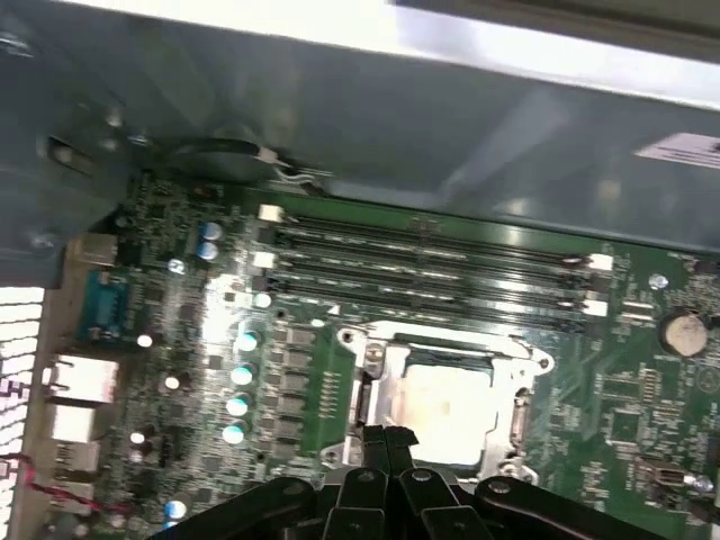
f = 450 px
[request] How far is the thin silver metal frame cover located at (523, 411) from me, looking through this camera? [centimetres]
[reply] 20.5 centimetres
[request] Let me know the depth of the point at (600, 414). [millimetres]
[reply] 214 millimetres
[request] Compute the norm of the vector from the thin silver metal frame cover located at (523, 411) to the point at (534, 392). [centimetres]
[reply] 1.2 centimetres
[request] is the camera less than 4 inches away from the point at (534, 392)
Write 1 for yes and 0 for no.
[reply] 0
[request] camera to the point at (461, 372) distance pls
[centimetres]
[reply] 20.2 centimetres
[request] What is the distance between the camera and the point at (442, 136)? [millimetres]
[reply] 122 millimetres
